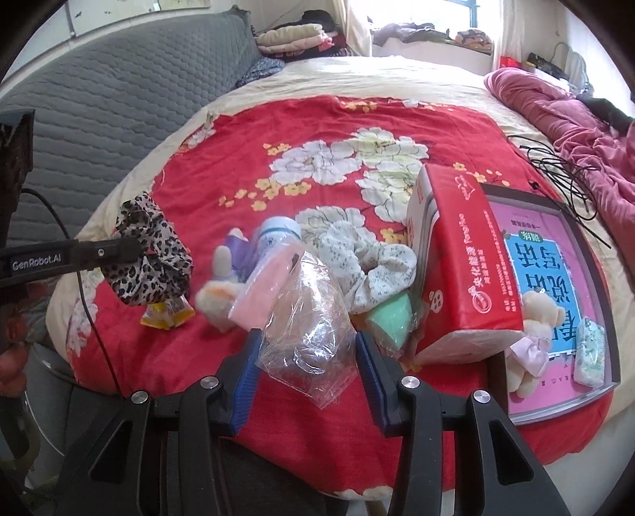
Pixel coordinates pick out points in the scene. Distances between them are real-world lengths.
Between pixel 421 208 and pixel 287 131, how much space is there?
1.321ft

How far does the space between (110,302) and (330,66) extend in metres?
1.436

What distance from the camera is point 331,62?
108.1 cm

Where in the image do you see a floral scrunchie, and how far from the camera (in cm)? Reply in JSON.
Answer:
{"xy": [365, 258], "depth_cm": 23.1}

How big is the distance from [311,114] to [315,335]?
0.586 meters

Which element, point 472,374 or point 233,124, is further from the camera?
point 233,124

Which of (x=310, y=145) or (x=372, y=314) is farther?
(x=310, y=145)

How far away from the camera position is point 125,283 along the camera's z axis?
0.484ft

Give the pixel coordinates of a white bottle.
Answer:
(278, 234)

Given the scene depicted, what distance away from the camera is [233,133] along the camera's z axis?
0.530 metres

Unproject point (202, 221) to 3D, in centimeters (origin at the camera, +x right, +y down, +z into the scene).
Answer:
(-17.0, -7.7, 34.5)

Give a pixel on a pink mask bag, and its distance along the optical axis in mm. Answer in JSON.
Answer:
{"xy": [266, 286], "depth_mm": 196}

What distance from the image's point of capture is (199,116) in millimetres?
707

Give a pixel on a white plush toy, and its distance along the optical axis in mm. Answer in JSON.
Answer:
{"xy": [216, 294], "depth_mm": 204}

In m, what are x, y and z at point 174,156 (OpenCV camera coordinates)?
(-0.370, -0.308, 0.528)

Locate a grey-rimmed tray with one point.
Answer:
[588, 264]

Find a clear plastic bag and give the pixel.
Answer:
[310, 318]

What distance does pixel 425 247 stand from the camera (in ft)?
0.634

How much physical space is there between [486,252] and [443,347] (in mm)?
82

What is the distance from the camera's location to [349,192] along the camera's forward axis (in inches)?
12.85

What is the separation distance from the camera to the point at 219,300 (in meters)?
0.203

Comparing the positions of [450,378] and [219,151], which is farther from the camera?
[219,151]

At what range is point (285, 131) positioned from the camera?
486 millimetres
